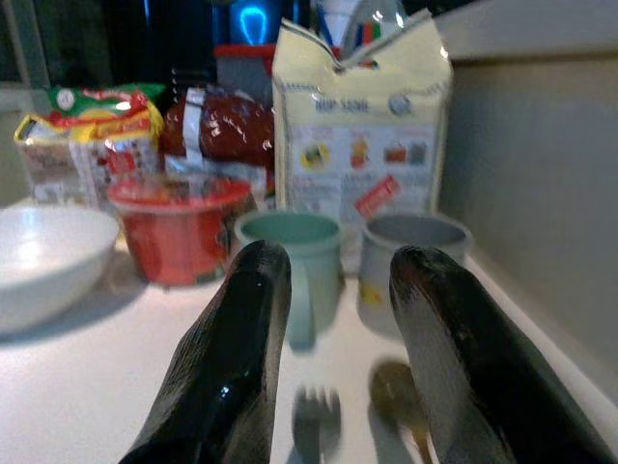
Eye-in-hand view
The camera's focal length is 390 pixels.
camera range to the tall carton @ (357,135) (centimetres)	31.5
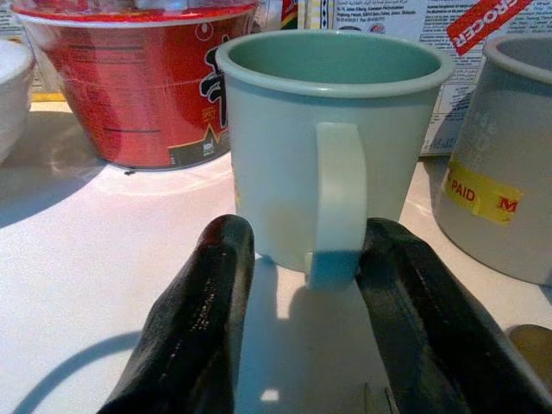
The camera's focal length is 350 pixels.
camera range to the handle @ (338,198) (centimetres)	7.7
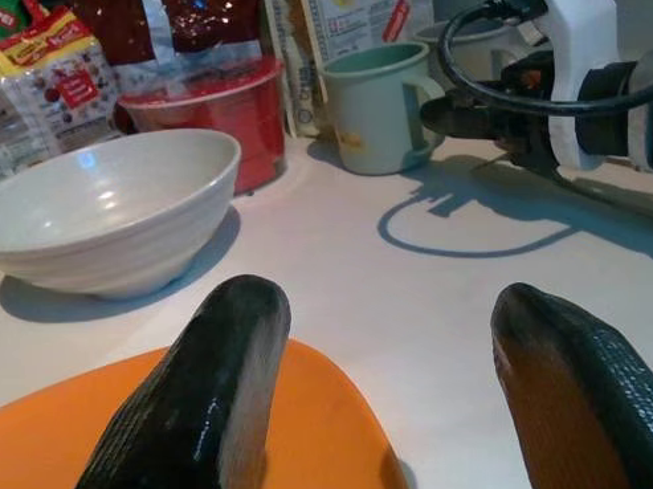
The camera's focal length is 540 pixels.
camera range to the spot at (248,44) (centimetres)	47.0
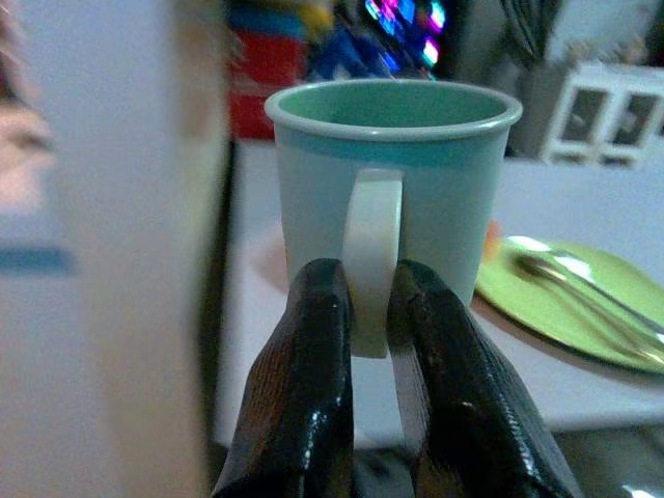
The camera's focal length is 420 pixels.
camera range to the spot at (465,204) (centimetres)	12.4
